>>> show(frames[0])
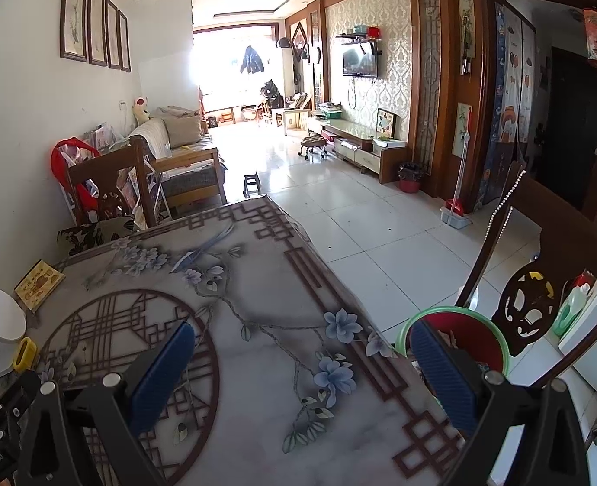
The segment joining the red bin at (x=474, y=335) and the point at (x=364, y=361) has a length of 0.3 metres.
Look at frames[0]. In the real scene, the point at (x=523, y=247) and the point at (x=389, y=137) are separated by 1.8 metres, point to point.
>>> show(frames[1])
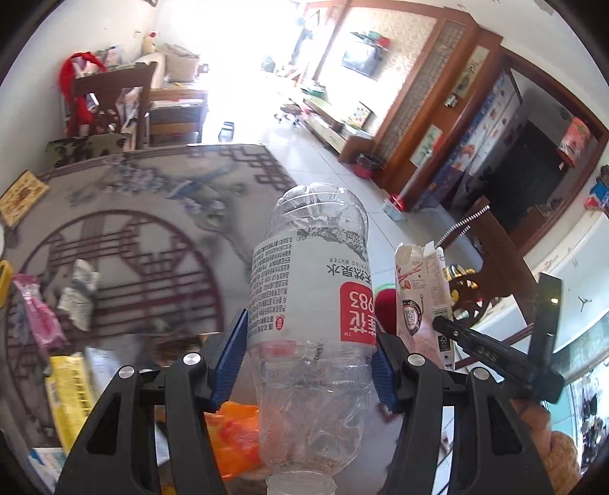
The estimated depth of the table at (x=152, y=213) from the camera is 0.4 metres.
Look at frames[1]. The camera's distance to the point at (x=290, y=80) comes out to 3.5 metres.
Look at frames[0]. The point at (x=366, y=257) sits 1.7 metres from the camera.
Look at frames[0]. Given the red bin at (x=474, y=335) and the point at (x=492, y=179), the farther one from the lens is the point at (x=492, y=179).
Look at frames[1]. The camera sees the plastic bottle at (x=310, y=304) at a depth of 0.1 metres.
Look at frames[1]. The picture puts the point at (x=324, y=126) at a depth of 2.6 metres.
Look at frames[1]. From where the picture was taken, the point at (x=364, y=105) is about 2.5 metres away.
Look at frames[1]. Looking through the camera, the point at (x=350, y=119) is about 2.7 metres away.
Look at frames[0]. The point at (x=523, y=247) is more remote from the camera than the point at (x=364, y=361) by 1.3 metres.
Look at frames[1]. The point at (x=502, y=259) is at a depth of 0.5 metres.
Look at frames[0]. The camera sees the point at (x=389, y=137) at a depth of 2.7 metres.
